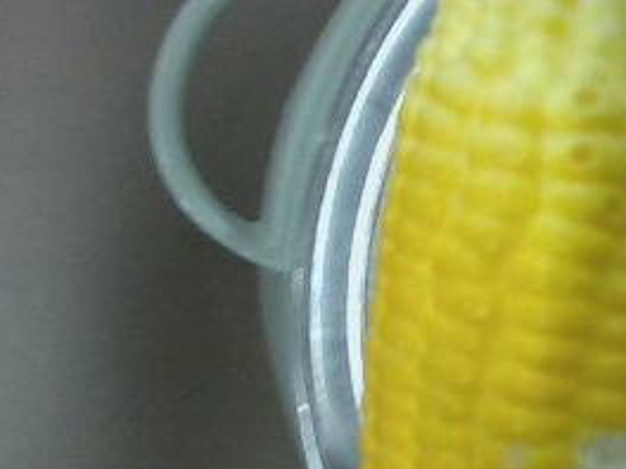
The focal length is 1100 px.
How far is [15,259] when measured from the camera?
0.36 meters

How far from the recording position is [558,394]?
10.4cm

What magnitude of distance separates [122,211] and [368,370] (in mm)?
251

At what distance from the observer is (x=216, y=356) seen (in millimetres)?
370

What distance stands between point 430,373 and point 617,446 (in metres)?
0.02

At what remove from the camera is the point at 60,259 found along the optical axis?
1.196 ft

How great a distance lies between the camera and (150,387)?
370 mm

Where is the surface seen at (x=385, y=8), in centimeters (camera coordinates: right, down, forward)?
(1.5, -4.7, 23.2)

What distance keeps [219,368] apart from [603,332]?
0.28m

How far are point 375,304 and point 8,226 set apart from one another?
25.7 cm

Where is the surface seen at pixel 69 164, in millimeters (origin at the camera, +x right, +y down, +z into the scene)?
(-76, -22, 362)

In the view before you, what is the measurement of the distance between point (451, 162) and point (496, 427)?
0.03 meters

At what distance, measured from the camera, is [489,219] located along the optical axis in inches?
4.24

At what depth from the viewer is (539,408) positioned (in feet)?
0.34

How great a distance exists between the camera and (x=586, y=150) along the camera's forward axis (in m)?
0.10

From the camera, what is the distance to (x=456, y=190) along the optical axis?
11.1cm

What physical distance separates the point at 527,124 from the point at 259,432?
28.1 centimetres

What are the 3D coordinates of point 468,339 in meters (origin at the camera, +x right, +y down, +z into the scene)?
(0.015, 0.011, 0.109)
